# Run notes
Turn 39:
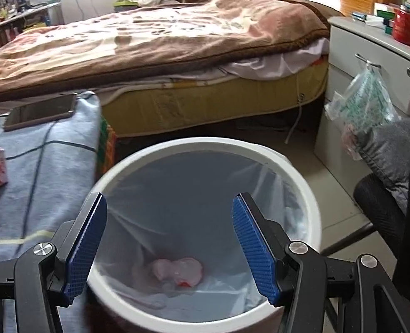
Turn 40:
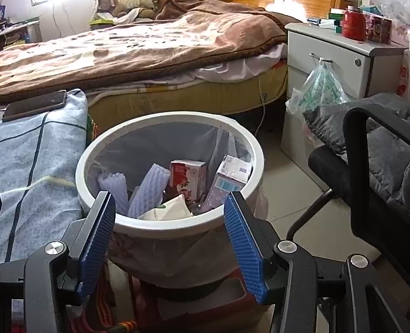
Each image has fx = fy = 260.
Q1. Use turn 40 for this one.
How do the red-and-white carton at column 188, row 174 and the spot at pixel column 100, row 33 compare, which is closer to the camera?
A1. red-and-white carton at column 188, row 174

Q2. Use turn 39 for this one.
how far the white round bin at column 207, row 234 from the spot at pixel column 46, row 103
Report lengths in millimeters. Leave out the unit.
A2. 387

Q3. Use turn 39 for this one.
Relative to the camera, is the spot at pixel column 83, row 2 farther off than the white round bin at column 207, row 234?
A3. yep

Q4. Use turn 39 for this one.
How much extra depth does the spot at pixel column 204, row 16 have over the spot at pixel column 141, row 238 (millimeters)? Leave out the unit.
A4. 963

